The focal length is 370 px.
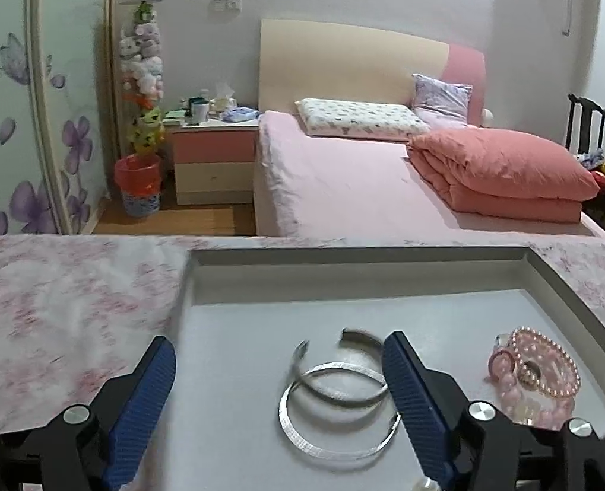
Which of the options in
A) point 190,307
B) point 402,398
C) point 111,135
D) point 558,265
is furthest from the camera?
point 111,135

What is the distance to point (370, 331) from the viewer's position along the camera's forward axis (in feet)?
0.857

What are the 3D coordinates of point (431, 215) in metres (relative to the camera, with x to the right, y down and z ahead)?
(0.428, -0.098, 1.158)

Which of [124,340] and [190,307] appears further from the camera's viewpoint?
[190,307]

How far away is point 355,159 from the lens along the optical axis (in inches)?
59.43

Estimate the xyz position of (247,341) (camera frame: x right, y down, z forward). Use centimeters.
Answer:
(-3.7, 6.6, 24.3)

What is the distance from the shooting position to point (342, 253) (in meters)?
0.295

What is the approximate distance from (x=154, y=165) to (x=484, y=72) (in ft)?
7.126

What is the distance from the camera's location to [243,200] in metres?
2.012

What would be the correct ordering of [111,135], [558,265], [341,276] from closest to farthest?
[341,276]
[558,265]
[111,135]

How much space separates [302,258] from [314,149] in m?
1.361

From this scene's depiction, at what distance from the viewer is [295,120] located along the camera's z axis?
76.58 inches

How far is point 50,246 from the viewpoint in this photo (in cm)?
31.3

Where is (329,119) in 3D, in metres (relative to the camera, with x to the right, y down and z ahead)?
(0.135, -0.614, 1.716)

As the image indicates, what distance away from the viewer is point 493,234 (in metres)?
1.090

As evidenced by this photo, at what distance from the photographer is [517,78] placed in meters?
2.180

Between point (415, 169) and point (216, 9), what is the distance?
142.0 cm

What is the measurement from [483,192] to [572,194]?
1.432 ft

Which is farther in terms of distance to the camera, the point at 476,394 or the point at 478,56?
the point at 478,56

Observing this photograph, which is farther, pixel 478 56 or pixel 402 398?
pixel 478 56

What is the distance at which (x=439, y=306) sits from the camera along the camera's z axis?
0.952 ft

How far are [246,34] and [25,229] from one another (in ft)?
5.114
